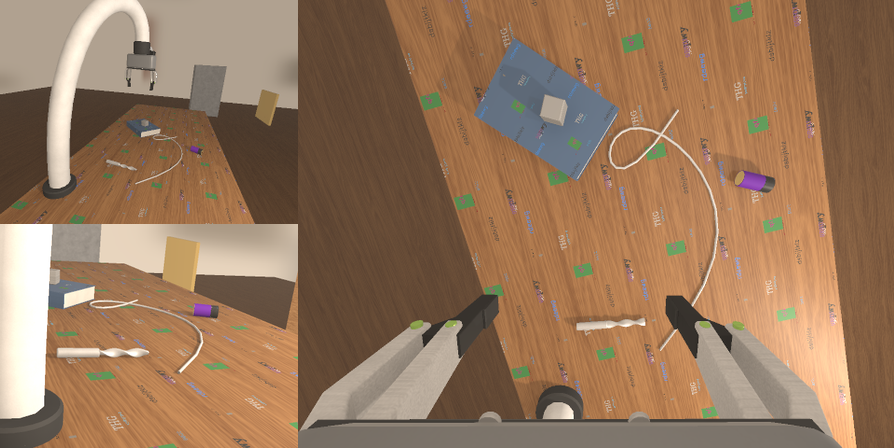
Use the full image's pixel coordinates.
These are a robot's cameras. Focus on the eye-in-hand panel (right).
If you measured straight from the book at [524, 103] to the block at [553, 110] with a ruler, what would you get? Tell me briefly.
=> It comes to 0.061 m.
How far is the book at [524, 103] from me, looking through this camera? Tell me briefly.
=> Estimated at 0.350 m.
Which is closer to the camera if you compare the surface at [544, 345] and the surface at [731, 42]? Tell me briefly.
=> Pretty sure it's the surface at [731, 42].
